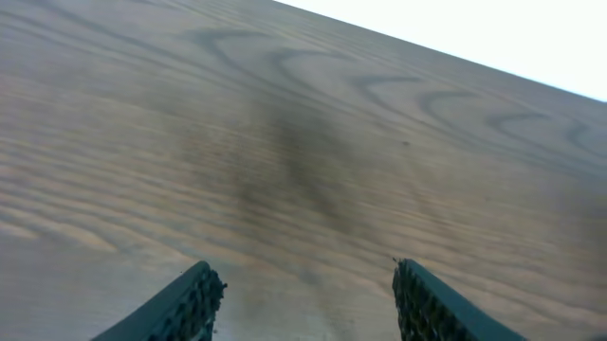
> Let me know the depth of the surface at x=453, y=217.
346mm
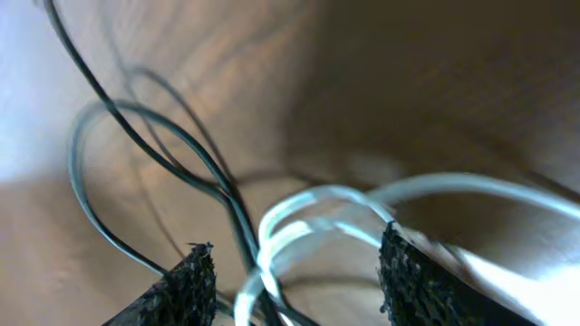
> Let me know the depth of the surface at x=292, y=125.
123mm
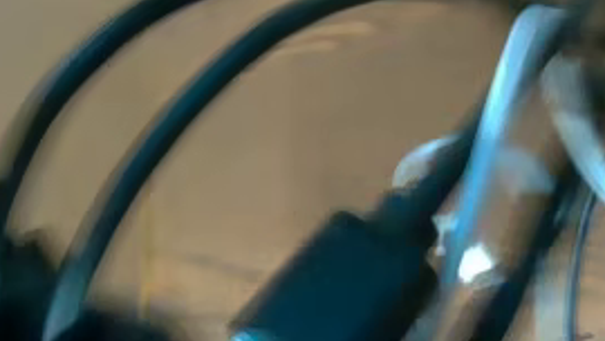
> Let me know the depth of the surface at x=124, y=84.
970mm
